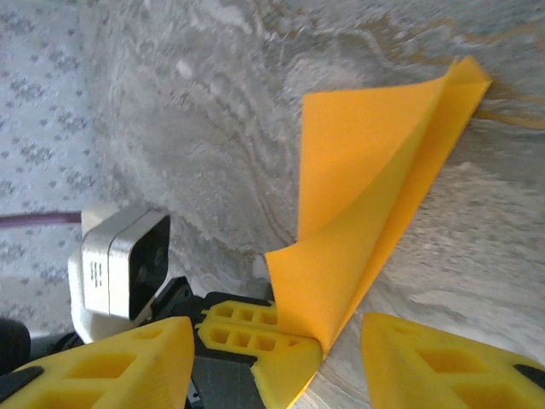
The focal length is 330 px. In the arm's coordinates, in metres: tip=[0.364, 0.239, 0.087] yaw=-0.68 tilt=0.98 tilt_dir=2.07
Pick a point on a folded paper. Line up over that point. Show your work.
Folded paper: pixel (366, 196)
Where the gripper would land: (414, 277)
Offset right in the picture ~ -0.018 m
Offset up in the picture ~ 0.033 m
Picture right, in the arm's axes = (cos(yaw), sin(yaw)) = (cos(-0.68), sin(-0.68)) = (0.778, -0.629)
Picture up, in the arm's axes = (-sin(yaw), cos(yaw)) = (0.629, 0.778)
Move = offset right * picture right + offset up * picture up = -0.018 * (0.778, -0.629) + 0.033 * (0.629, 0.778) = (0.007, 0.037) m
New position = tip + move = (0.364, 0.239) + (0.007, 0.037) = (0.371, 0.276) m
Distance to move = sqrt(0.007**2 + 0.037**2) = 0.038 m
Lined up before moving (within 0.02 m)? 0.038 >= 0.02, so no
